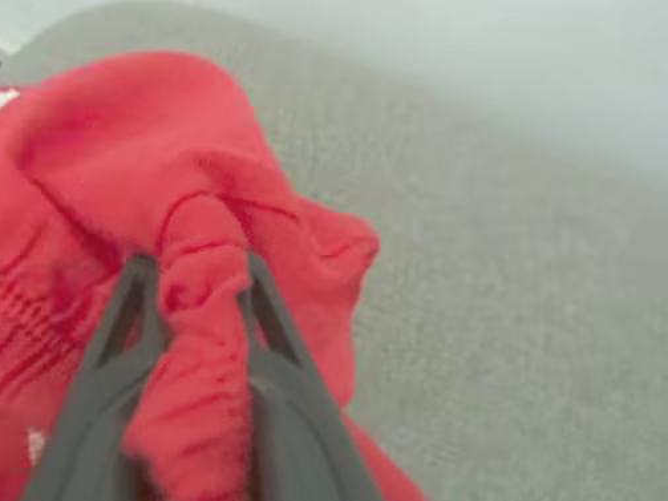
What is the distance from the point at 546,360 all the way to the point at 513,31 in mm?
274

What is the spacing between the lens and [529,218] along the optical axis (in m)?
0.26

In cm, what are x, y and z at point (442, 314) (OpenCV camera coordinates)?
(3.3, 2.0, 22.1)

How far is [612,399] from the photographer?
0.742 feet

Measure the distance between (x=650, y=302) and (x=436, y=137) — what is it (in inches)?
3.75

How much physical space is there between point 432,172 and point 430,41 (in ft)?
0.74

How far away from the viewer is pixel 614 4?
16.16 inches

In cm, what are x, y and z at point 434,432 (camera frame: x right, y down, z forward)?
(2.8, 5.3, 19.8)

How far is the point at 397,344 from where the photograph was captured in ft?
0.68

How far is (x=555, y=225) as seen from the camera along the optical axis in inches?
10.40

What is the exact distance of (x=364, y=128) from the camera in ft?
0.85

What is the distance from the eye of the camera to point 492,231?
0.25 m

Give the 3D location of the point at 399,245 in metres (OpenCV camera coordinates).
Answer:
(0.021, -0.002, 0.230)

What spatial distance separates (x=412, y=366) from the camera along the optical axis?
20.7 cm

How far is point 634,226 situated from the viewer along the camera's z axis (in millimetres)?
281
